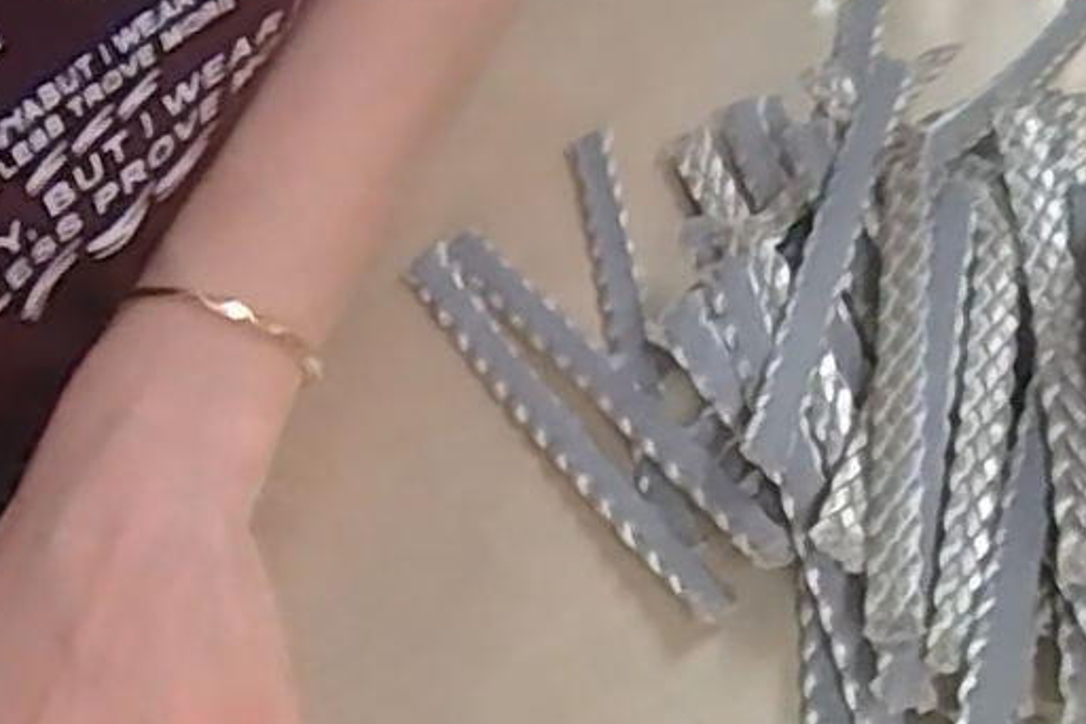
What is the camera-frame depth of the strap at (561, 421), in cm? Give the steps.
Edges: (414, 259), (714, 617)
True size across the line of sight ≈ 12.6 cm
Size in the image = sqrt((714 - 414)^2 + (617 - 259)^2) = 467 px
Focal length ≈ 1360 px
Distance from the camera = focal length * true size / size in the image = 1360 * 12.6 / 467 = 36.7 cm
